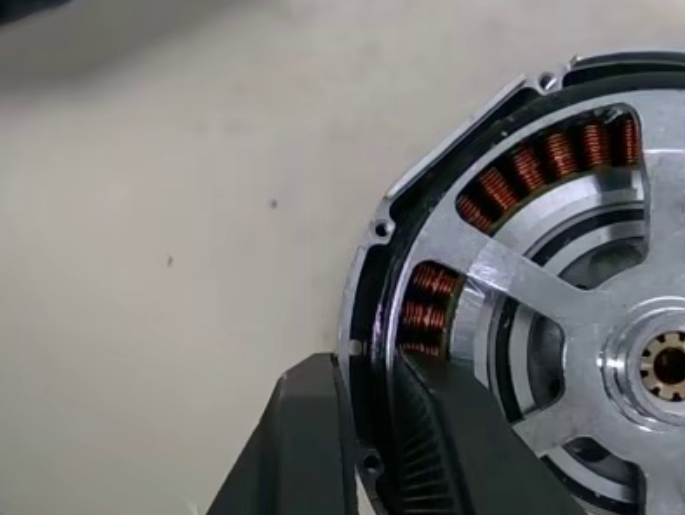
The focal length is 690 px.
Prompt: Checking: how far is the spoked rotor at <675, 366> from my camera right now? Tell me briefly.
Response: In camera coordinates, the spoked rotor at <675, 366> has a depth of 9 centimetres.

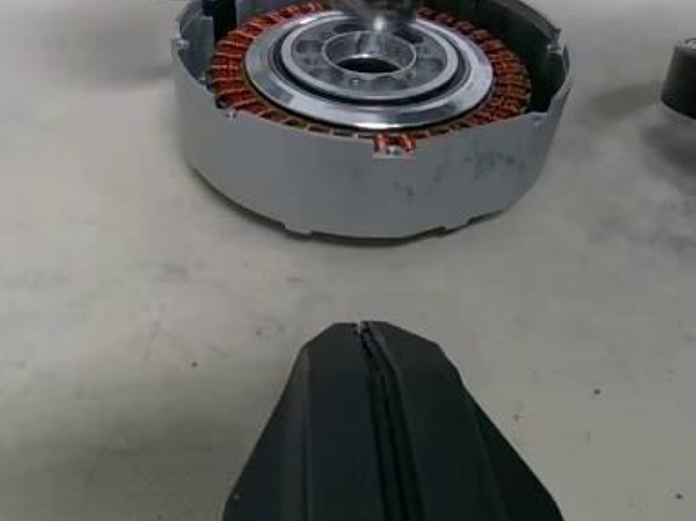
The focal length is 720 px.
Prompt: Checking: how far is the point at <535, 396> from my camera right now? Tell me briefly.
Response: In camera coordinates, the point at <535, 396> has a depth of 13 centimetres.

